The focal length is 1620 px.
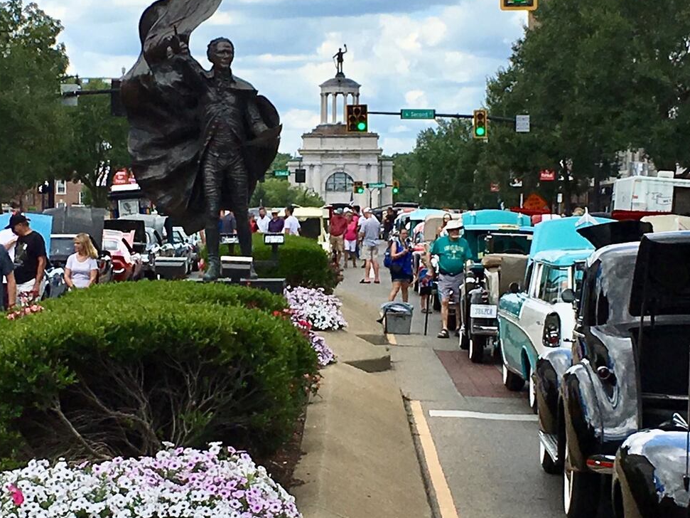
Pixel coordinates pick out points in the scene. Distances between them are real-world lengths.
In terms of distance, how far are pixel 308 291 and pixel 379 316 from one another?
20.9ft

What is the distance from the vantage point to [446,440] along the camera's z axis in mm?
13899

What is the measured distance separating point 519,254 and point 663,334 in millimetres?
14338

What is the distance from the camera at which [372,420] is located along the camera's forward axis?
13.0 m

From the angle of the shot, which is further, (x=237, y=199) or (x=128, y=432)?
(x=237, y=199)

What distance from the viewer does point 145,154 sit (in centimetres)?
1767

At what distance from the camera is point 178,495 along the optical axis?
6912 millimetres

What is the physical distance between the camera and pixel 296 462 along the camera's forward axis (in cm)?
980

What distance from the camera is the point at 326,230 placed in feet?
188

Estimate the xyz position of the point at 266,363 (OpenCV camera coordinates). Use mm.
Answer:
(-403, 536, 8328)

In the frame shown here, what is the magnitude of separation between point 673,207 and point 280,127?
118 feet

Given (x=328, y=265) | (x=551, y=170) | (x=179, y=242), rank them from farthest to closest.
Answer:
(x=551, y=170) → (x=179, y=242) → (x=328, y=265)

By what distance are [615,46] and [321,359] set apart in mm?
53684

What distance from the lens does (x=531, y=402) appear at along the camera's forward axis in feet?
53.3

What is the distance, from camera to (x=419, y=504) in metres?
10.4

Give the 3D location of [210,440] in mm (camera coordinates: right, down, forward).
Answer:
(-714, 966, 8582)

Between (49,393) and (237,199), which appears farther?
(237,199)

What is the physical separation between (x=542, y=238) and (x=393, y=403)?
6630 millimetres

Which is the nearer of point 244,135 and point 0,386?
point 0,386

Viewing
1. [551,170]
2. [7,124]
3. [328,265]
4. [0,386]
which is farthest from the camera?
[551,170]

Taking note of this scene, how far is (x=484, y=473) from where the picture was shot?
12217 millimetres

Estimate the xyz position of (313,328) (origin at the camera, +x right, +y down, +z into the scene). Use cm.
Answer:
(-36, 79, 1846)

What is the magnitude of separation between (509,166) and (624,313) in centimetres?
6752
